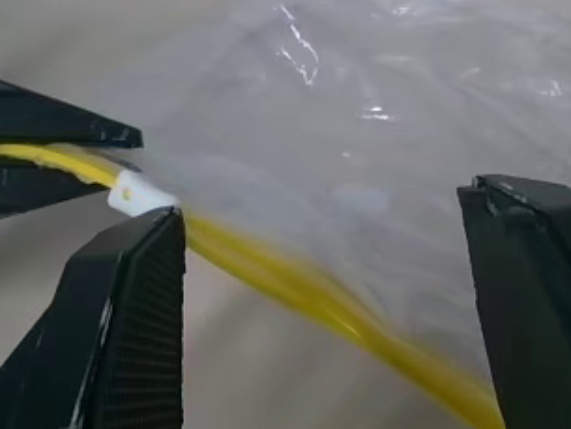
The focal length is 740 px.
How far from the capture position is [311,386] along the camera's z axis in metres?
0.155

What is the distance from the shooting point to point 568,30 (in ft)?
0.722

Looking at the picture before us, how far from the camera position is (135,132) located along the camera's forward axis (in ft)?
0.468

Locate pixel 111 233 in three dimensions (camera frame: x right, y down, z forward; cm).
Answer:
(-2.1, 0.2, 8.8)

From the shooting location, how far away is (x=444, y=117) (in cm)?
20.1

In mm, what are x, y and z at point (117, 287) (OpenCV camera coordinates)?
(-17, 7, 75)

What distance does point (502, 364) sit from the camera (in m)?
0.086

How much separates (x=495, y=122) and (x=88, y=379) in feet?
0.521

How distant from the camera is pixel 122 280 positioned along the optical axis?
0.249ft

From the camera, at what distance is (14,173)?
0.138 meters

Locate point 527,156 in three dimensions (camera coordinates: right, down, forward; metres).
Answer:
(0.063, -0.015, 0.194)

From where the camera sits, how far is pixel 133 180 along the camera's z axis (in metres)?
0.134

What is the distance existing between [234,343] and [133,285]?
8.6 centimetres

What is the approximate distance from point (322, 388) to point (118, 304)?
0.294 feet

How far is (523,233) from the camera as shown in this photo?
3.08 inches

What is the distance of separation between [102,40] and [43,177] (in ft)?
0.343
